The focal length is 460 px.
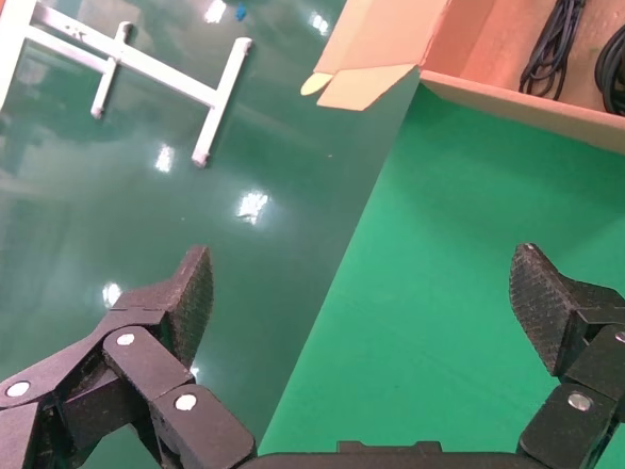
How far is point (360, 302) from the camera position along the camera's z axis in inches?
16.28

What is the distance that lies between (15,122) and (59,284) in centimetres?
89.6

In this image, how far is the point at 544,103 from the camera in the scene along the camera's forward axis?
286 millimetres

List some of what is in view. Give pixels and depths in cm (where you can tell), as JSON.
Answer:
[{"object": "box", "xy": [563, 119], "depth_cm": 28.9}, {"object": "thick data cable", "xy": [613, 74]}]

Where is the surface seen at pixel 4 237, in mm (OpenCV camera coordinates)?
(-1294, 11, 1995)

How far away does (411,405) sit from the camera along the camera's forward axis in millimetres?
365

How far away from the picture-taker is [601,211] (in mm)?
298

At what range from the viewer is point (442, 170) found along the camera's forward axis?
38.0 cm

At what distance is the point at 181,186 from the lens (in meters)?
1.545

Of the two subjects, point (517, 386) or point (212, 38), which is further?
point (212, 38)

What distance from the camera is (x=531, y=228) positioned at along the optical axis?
325 mm

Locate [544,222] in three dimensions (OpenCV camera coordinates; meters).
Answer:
(0.164, -0.009, 0.320)

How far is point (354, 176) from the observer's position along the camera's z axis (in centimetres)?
121.0

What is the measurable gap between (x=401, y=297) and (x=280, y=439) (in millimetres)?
192

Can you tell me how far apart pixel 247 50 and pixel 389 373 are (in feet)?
4.460

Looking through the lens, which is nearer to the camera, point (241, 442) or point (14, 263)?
point (241, 442)

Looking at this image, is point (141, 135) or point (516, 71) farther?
point (141, 135)

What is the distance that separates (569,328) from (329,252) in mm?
1091
